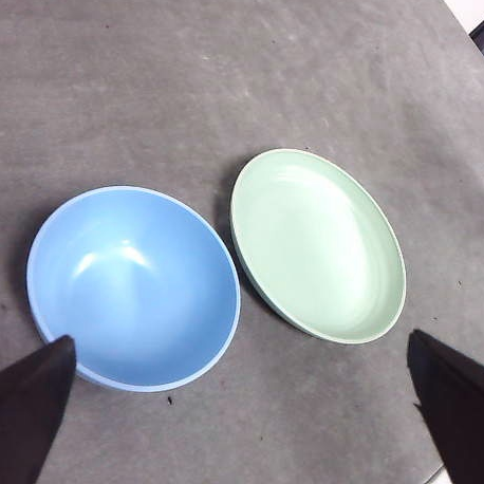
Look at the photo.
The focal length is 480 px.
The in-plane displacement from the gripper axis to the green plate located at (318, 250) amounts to 7.1 cm to the right and 11.0 cm down.
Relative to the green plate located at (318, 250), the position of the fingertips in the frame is lower.
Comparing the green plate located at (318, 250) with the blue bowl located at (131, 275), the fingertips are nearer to the blue bowl.
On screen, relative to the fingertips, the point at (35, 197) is higher.
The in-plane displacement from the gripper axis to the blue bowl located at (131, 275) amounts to 8.3 cm to the left and 8.3 cm down.
